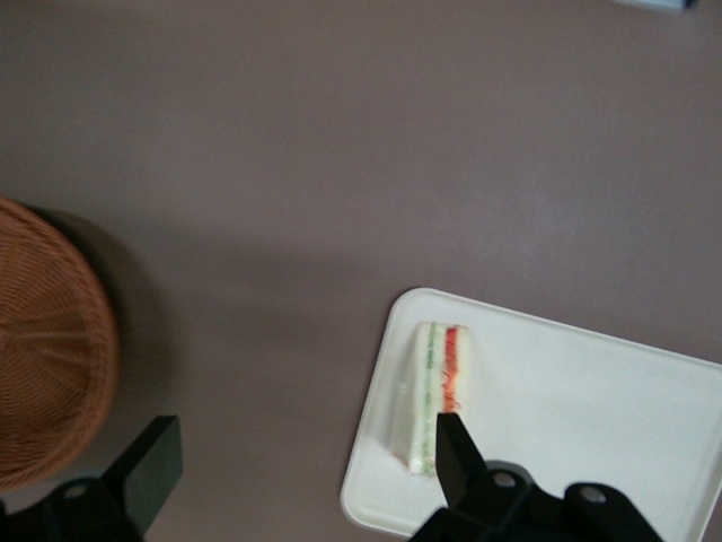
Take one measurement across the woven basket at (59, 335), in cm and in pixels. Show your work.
Real span ~ 22.6 cm
Edges: (59, 233), (59, 470)
Apparent span = 470 - 233 = 237 px
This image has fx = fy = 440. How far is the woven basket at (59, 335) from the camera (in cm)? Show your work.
Distance from the camera = focal length * real span / apparent span = 440 * 22.6 / 237 = 42.0 cm
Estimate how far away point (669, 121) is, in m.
0.415
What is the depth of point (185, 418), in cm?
46.7
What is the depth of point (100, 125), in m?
0.436
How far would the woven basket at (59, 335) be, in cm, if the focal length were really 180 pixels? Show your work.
Distance from the camera = focal length * real span / apparent span = 180 * 22.6 / 237 = 17.2 cm
